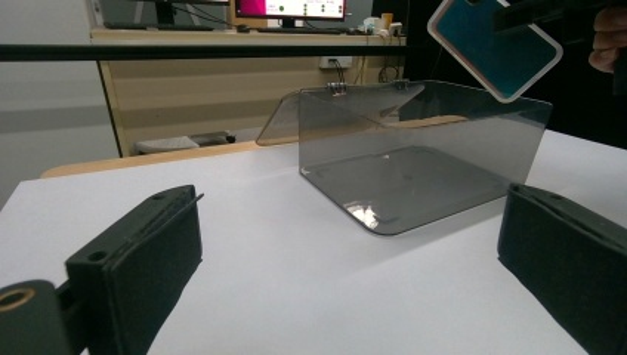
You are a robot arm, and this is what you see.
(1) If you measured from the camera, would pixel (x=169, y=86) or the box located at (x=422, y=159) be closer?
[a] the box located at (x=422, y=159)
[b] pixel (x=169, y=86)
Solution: [a] the box located at (x=422, y=159)
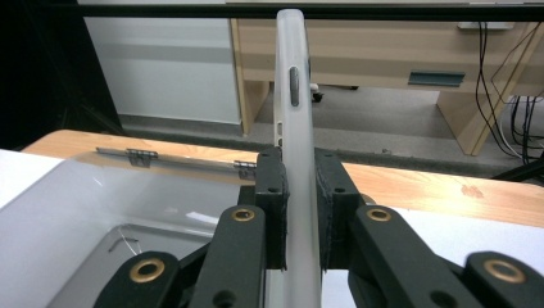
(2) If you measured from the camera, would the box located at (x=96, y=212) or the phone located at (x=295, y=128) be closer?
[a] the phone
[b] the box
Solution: [a] the phone
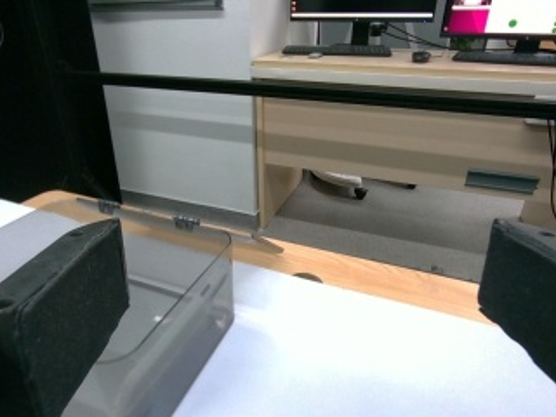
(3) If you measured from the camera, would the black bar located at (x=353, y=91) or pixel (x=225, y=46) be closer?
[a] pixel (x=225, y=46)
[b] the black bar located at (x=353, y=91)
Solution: [b] the black bar located at (x=353, y=91)
